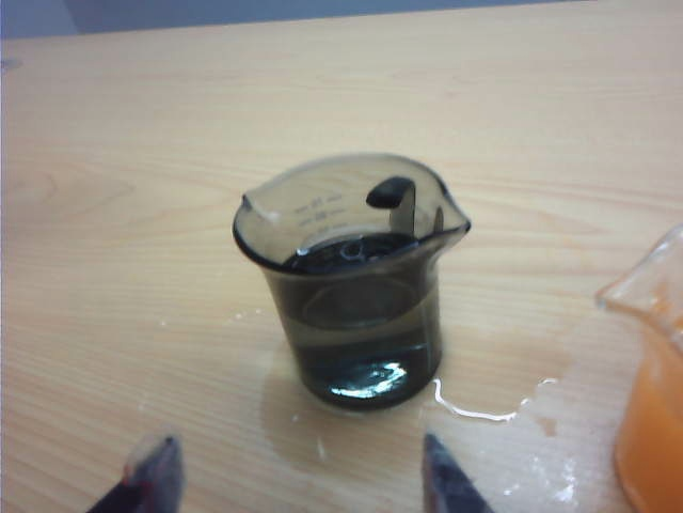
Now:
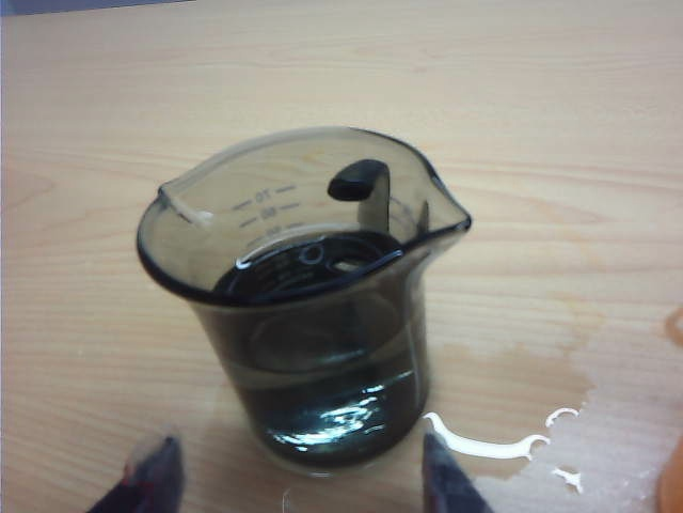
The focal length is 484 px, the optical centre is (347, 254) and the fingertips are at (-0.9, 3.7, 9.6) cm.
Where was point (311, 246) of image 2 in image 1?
[351, 243]
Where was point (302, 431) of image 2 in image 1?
[339, 381]
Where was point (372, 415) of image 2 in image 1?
[393, 373]
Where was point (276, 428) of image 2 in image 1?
[319, 377]
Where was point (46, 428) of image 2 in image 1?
[142, 376]
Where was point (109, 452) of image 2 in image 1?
[192, 395]
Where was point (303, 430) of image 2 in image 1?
[340, 380]
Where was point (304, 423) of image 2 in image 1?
[341, 375]
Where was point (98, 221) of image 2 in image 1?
[172, 220]
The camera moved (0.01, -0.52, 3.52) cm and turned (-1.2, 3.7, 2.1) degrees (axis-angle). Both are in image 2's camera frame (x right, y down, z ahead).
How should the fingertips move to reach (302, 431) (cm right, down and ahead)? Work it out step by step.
Same point in image 1: (339, 381)
Lens distortion: small
With the camera's turn undone = (339, 381) rotated by (1.2, -3.7, -2.1) degrees = (312, 371)
Disparity in y = 371 - 431 = -60 px
Pixels from centre = 371 - 254 = 117 px
Depth = (focal length * move down - pixels from centre * move ahead) / disparity = (484 * (-0.52) - 117 * 3.52) / (-60) = (-251.68 - 411.84) / (-60) = -663.52 / (-60) = 11.1 cm
Right of the camera = (x - centre x) * depth / focal length = (302 - 347) * 11.1 / 484 = -1.0 cm
Down from the camera = (y - centre y) * depth / focal length = (431 - 254) * 11.1 / 484 = 4.1 cm
Offset = (right, down, depth) - fingertips = (-1.0, 4.1, 11.1) - (-0.9, 3.7, 9.6) = (-0.1, 0.4, 1.5) cm
Between the fingers? maybe
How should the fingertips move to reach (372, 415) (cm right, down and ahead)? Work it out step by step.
Same point in image 1: (393, 373)
Lens distortion: small
With the camera's turn undone = (393, 373) rotated by (1.2, -3.7, -2.1) degrees = (366, 361)
Disparity in y = 361 - 415 = -54 px
Pixels from centre = 361 - 254 = 107 px
Depth = (focal length * move down - pixels from centre * move ahead) / disparity = (484 * (-0.52) - 107 * 3.52) / (-54) = (-251.68 - 376.64) / (-54) = -628.32 / (-54) = 11.6 cm
Right of the camera = (x - centre x) * depth / focal length = (372 - 347) * 11.6 / 484 = 0.6 cm
Down from the camera = (y - centre y) * depth / focal length = (415 - 254) * 11.6 / 484 = 3.9 cm
Offset = (right, down, depth) - fingertips = (0.6, 3.9, 11.6) - (-0.9, 3.7, 9.6) = (1.5, 0.2, 2.0) cm
Between the fingers? no
